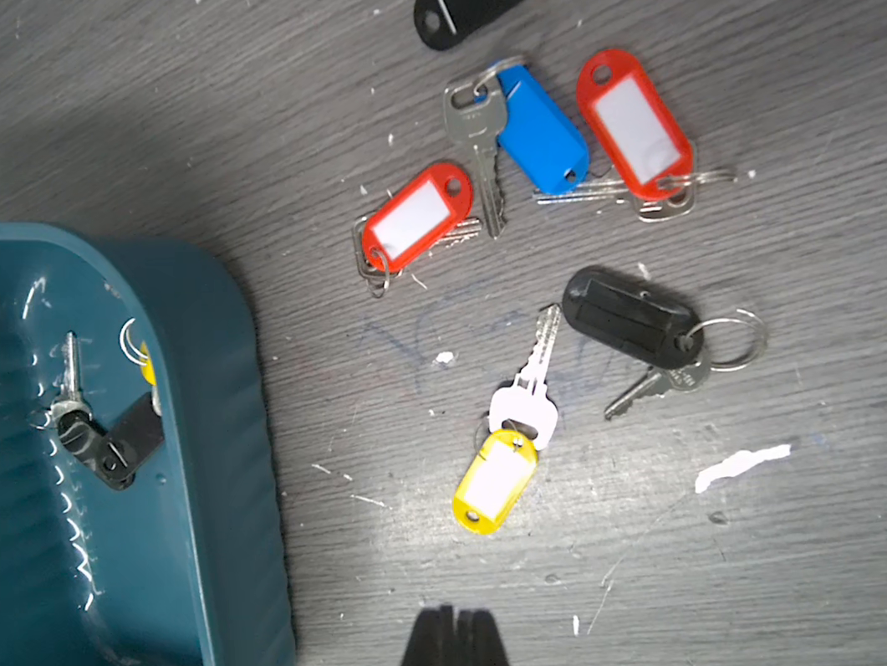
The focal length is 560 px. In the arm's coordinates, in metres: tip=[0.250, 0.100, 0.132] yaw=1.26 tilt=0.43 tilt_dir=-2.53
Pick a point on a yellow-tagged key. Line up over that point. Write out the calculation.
Yellow-tagged key: at (492, 484)
Where the gripper would land: (590, 390)
Gap right in the image: about -0.036 m
Gap up in the image: about -0.039 m
Image right, in the arm's axes = (cos(yaw), sin(yaw)) = (cos(1.26), sin(1.26)) = (0.306, 0.952)
Image up, in the arm's axes = (-sin(yaw), cos(yaw)) = (-0.952, 0.306)
Move = gap right * image right + gap up * image up = -0.036 * (0.306, 0.952) + (-0.039) * (-0.952, 0.306) = (0.026, -0.046) m
Target = tip + move = (0.250, 0.100) + (0.026, -0.046) = (0.276, 0.054) m
Distance to move = sqrt(0.026^2 + (-0.046)^2) = 0.053 m
Lined up before moving (within 0.02 m)? 0.053 >= 0.02, so no
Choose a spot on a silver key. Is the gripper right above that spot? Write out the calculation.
Silver key: at (665, 380)
Where the gripper would land: (590, 390)
Gap right in the image: about 0.026 m
Gap up in the image: about 0.007 m
Image right, in the arm's axes = (cos(yaw), sin(yaw)) = (cos(1.26), sin(1.26)) = (0.306, 0.952)
Image up, in the arm's axes = (-sin(yaw), cos(yaw)) = (-0.952, 0.306)
Move = gap right * image right + gap up * image up = 0.026 * (0.306, 0.952) + 0.007 * (-0.952, 0.306) = (0.001, 0.027) m
Target = tip + move = (0.250, 0.100) + (0.001, 0.027) = (0.251, 0.127) m
Distance to move = sqrt(0.001^2 + 0.027^2) = 0.027 m
Lined up (within 0.02 m)? 0.027 >= 0.02, so no
